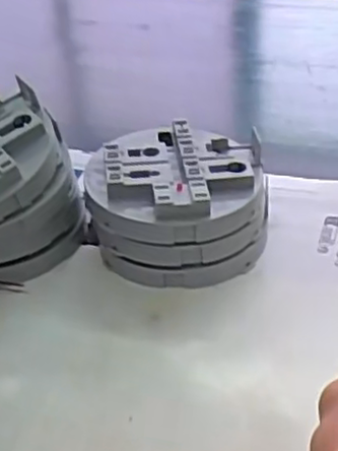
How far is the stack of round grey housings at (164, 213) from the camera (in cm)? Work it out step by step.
Edges: (84, 203), (268, 203)
Actual span ~ 11.0 cm
Apparent span = 268 - 84 = 184 px
Focal length ~ 730 px
Distance = focal length * actual span / apparent span = 730 * 11.0 / 184 = 43.6 cm
